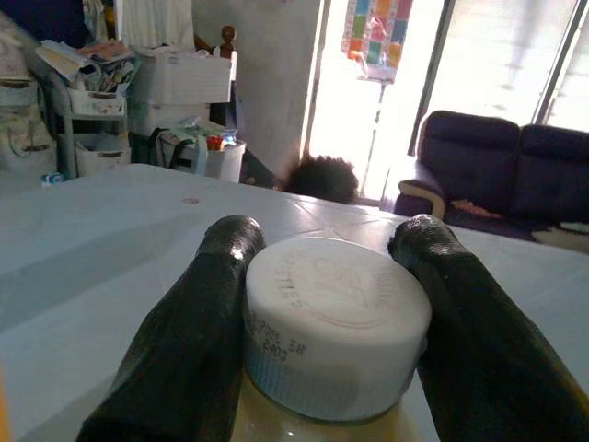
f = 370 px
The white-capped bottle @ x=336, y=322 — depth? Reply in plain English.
It's 2.5 inches away.

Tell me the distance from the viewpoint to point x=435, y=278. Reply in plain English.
The camera is 2.9 inches from point x=435, y=278.

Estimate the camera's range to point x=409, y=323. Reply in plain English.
I'd say 2.6 inches.

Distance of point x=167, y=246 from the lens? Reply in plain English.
Point x=167, y=246 sits about 14.9 inches away.

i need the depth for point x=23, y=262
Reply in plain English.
12.4 inches or so.

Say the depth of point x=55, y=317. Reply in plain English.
Point x=55, y=317 sits about 10.0 inches away.

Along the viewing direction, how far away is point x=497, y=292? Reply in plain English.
I'd say 2.6 inches.

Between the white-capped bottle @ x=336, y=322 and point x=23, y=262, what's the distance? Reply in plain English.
Straight line: 13.7 inches.

